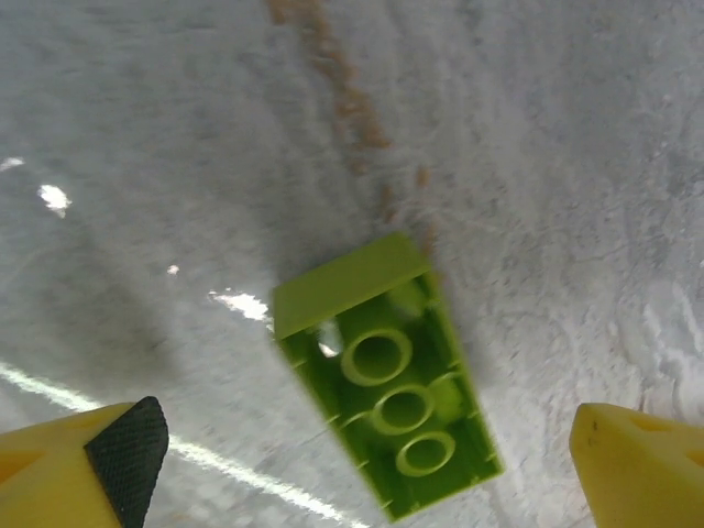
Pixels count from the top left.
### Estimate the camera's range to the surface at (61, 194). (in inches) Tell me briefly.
In this image, the depth of the surface at (61, 194) is roughly 3.2 in.

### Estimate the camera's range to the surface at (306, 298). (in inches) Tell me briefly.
In this image, the depth of the surface at (306, 298) is roughly 3.4 in.

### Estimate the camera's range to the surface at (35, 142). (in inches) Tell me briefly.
In this image, the depth of the surface at (35, 142) is roughly 3.0 in.

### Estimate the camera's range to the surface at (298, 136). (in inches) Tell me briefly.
In this image, the depth of the surface at (298, 136) is roughly 3.4 in.

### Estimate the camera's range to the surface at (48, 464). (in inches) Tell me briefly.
In this image, the depth of the surface at (48, 464) is roughly 2.5 in.

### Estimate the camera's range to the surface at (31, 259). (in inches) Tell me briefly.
In this image, the depth of the surface at (31, 259) is roughly 3.4 in.

